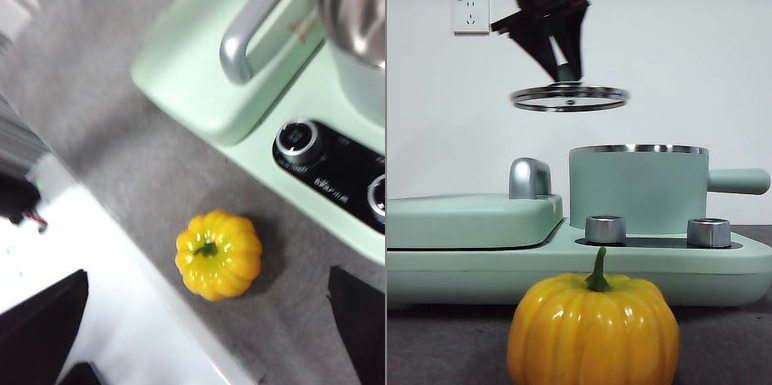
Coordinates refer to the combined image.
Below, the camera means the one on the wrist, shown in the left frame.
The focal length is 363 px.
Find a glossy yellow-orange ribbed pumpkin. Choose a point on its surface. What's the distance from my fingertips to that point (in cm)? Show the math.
Where the fingertips would meet: pixel (211, 279), depth ≈ 12.3 cm
Glossy yellow-orange ribbed pumpkin: pixel (219, 255), depth ≈ 31.8 cm
Ahead = object depth - fingertip depth = 31.8 - 12.3 = 19.5 cm
Right of the fingertips ≈ 0.8 cm
Down from the fingertips ≈ 2.5 cm
Total distance = √(ahead² + right² + down²) = √(19.5² + 0.8² + 2.5²) = 19.7 cm
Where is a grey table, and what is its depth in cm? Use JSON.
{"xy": [146, 185], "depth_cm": 45.1}
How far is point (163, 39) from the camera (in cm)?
38.9
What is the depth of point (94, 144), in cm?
52.2
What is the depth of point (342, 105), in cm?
30.4
